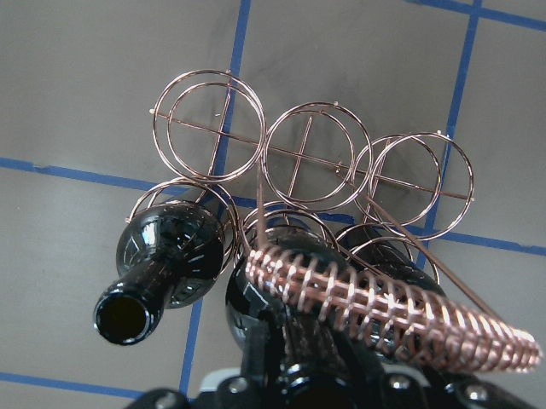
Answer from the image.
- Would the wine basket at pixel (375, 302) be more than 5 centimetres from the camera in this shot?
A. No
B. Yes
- B
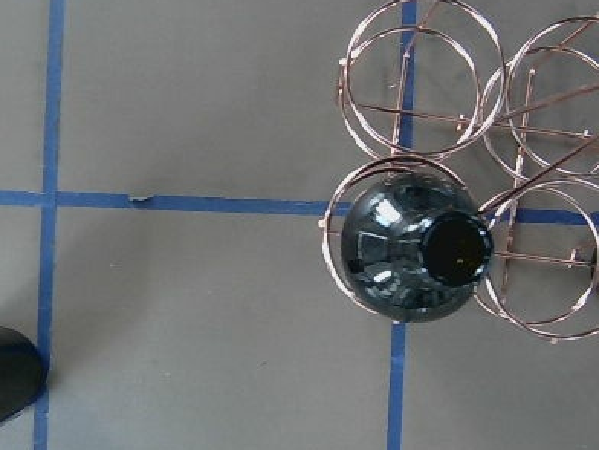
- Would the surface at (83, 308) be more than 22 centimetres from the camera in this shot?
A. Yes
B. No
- A
